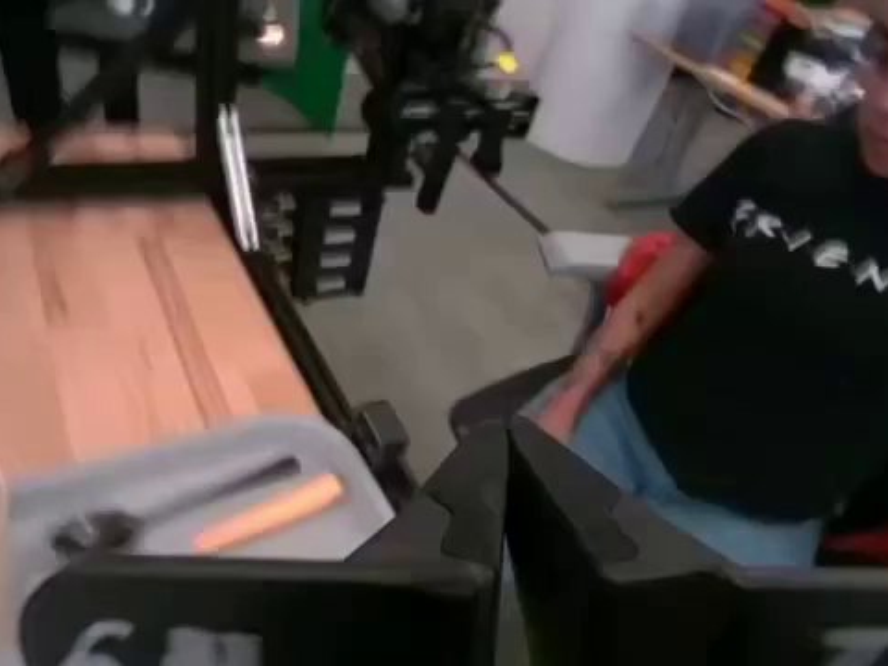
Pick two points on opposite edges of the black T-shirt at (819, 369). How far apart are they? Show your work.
Actual size ≈ 36.7 cm
Endpoints: (774, 517), (880, 178)
Apparent size = sqrt((880 - 774)^2 + (517 - 178)^2) = 355 px
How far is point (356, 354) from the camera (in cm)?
184.7
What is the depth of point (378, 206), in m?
0.896
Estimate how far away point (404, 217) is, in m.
2.592
